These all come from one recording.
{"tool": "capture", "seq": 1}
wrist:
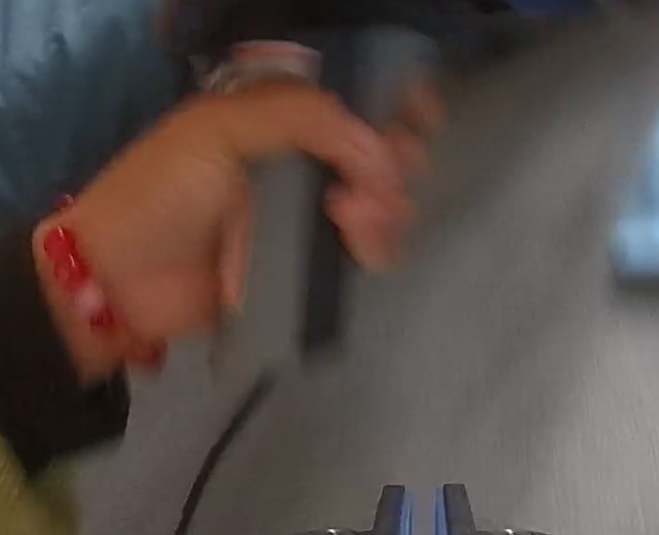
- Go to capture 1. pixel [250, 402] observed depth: 12.1 in.
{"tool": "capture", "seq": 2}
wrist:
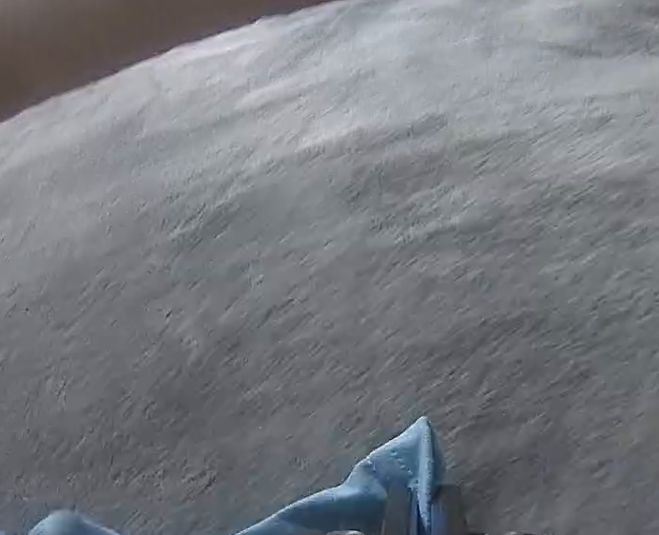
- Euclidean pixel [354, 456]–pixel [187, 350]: 3.5 in.
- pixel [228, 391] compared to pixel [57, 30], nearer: Pixel [228, 391].
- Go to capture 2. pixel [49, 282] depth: 13.3 in.
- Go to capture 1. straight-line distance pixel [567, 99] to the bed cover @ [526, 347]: 5.3 in.
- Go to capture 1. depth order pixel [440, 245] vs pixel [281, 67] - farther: Pixel [440, 245].
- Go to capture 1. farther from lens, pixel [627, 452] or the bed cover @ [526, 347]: The bed cover @ [526, 347].
